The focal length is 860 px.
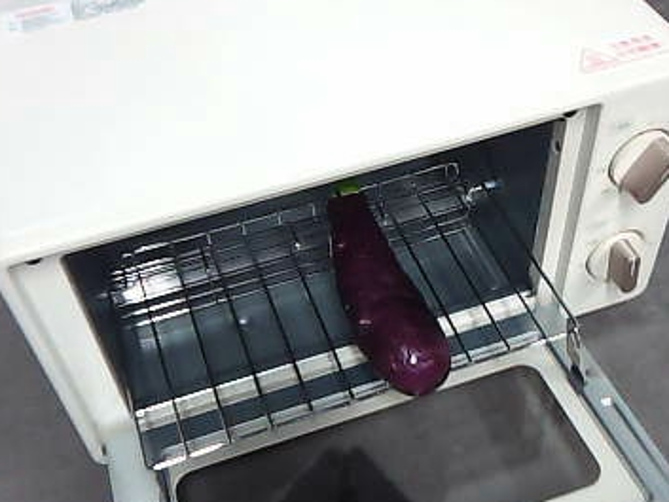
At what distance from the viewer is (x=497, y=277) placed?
57.2 cm

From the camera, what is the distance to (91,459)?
53.7 centimetres

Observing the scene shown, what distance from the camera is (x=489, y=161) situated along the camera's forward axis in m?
0.56

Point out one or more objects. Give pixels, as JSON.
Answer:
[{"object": "wire rack", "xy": [292, 324]}]

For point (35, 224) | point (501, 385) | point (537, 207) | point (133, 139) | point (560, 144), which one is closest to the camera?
point (35, 224)

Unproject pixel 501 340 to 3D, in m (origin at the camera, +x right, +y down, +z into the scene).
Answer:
(0.103, 0.055, 0.528)

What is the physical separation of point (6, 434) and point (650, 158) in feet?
1.40

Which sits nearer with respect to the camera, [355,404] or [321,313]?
[355,404]

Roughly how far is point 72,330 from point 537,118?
0.25 m

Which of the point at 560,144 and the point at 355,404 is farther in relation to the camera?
the point at 355,404

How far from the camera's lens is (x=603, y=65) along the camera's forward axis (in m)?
0.43

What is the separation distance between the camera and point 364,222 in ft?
1.68

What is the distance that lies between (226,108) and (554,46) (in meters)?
0.17

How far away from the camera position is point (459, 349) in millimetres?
527

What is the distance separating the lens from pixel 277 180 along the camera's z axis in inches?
15.50

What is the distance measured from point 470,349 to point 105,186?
0.25m

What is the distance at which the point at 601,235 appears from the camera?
49.9 centimetres

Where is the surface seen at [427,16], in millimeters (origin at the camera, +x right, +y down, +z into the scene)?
(50, -127, 477)
